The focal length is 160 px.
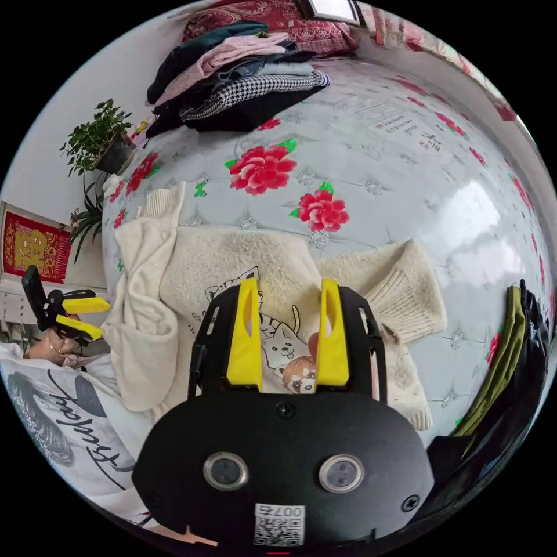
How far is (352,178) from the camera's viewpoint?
8.70 inches

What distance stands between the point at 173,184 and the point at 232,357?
44.1 cm

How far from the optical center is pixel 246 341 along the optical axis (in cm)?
7.4

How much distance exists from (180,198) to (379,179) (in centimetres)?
38.5

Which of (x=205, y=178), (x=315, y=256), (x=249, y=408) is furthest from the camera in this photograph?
(x=205, y=178)

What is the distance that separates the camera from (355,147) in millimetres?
229

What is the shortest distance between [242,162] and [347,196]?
219 mm

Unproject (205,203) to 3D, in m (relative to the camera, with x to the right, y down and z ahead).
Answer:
(-0.144, -0.154, 0.273)

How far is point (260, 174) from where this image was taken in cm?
25.7

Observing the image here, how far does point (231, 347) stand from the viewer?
0.233 feet

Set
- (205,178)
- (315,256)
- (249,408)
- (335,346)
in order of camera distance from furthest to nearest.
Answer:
1. (205,178)
2. (315,256)
3. (335,346)
4. (249,408)

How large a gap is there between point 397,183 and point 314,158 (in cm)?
15.4

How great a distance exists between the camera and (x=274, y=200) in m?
0.243

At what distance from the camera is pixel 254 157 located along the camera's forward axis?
268 mm

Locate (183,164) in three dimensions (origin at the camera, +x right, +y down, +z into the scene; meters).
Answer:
(-0.256, -0.316, 0.318)

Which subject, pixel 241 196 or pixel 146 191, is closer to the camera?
pixel 241 196

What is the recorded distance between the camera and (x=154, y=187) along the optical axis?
33.3 centimetres

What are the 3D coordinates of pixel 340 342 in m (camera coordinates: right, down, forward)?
(0.029, 0.027, 0.072)

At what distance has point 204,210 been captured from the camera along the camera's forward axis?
0.271 m

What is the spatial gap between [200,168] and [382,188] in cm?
38.0

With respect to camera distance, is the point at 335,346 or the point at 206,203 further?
the point at 206,203

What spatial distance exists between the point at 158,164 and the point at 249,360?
63.6 centimetres
